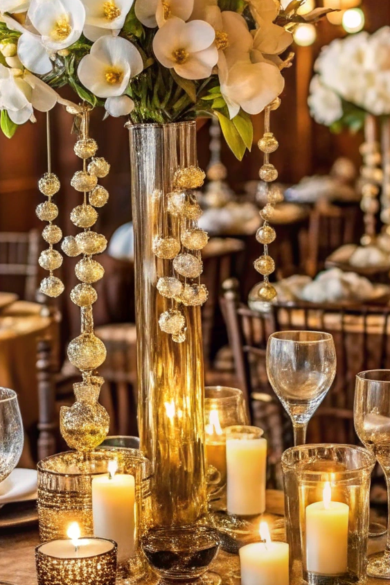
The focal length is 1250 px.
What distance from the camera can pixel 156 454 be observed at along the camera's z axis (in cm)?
156

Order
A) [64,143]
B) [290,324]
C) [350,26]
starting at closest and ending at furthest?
[290,324] → [64,143] → [350,26]

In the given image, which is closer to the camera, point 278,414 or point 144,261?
point 144,261

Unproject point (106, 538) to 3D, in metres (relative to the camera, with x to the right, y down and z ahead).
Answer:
(-0.10, 0.29, 1.47)

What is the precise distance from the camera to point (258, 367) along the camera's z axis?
3259 mm

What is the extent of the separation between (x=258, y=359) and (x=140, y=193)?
1.65 m

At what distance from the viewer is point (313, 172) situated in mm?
10880

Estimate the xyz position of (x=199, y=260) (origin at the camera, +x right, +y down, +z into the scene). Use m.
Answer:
(0.01, -0.04, 1.52)

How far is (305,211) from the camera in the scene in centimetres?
775

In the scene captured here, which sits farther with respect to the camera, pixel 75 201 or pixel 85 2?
pixel 75 201

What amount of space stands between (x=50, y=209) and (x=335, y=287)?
2070 millimetres

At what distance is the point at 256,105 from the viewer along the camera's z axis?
145cm

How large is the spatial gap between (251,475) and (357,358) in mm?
1670

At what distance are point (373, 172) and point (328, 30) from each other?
6372 millimetres

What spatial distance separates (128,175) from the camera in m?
9.01

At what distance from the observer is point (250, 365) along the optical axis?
326cm

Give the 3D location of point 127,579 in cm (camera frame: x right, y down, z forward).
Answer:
(-8, 35, 153)

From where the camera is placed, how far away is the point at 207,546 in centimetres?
148

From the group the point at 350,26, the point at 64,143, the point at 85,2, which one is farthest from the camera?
the point at 350,26

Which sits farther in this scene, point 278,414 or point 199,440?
point 278,414

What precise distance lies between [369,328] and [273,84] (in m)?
1.93

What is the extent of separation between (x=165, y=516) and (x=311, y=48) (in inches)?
361

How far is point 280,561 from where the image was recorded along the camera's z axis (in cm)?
136
